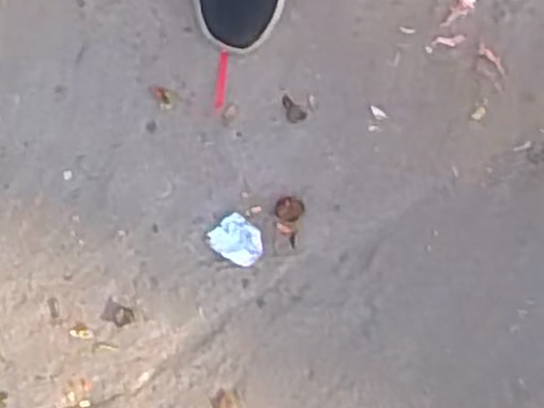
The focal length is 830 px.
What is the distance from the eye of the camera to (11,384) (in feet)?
2.69

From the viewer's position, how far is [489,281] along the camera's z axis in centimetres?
89.8

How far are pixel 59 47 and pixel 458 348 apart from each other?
0.53 metres

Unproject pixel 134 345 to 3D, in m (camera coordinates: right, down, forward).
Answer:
(-0.140, 0.144, 0.843)

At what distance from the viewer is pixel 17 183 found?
865mm

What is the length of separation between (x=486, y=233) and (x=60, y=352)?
0.46 metres

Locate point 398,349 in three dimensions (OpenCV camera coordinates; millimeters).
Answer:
(127, 147, 872)

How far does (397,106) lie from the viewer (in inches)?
36.56

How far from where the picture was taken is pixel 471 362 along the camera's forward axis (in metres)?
0.88

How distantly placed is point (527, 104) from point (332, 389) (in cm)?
37.9

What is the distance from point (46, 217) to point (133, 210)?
3.63 inches

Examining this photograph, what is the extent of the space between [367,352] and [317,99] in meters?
0.27

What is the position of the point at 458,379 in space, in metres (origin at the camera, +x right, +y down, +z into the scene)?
(0.187, 0.177, 0.876)

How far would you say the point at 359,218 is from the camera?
0.89m

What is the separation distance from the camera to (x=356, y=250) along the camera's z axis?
0.89 m

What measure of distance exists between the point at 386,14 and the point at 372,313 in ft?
1.11

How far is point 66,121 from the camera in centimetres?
88.6

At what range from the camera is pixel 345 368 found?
33.94 inches
